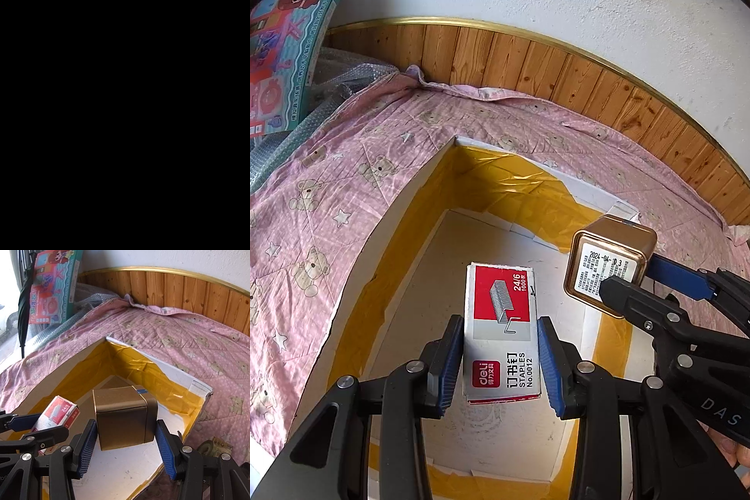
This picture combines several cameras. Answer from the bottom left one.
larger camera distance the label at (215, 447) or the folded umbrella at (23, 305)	the folded umbrella
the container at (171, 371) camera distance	200 millimeters
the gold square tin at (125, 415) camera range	104 millimeters
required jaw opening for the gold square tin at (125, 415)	49 millimeters
